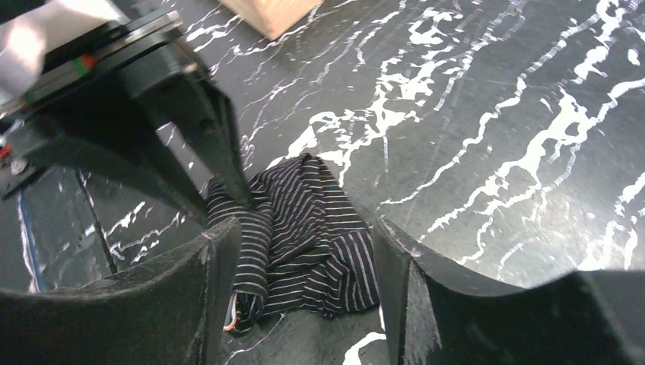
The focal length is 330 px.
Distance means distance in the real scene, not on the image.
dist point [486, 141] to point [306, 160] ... 12.7cm
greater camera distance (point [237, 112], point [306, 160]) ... point [237, 112]
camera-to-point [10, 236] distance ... 32.2cm
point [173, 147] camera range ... 30.9cm
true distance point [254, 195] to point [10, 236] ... 27.8cm
